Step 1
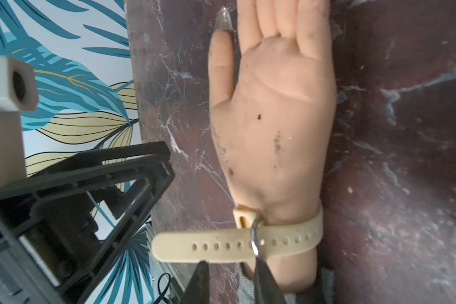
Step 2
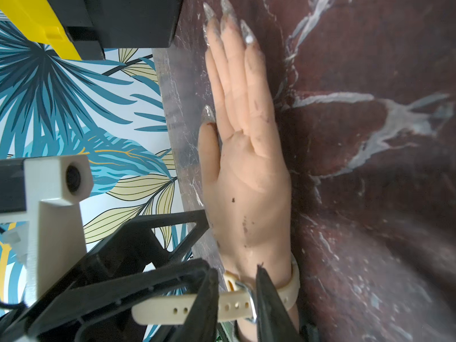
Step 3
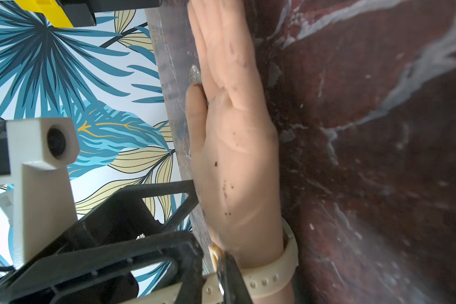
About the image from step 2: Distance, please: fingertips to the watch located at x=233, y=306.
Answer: Roughly 1.2 in.
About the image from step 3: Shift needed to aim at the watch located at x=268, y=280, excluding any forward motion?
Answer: Right 1.1 in, down 0.4 in.
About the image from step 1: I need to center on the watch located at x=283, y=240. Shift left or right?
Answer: Right.
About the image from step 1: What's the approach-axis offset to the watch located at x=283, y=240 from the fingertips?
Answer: Roughly 0.8 in.
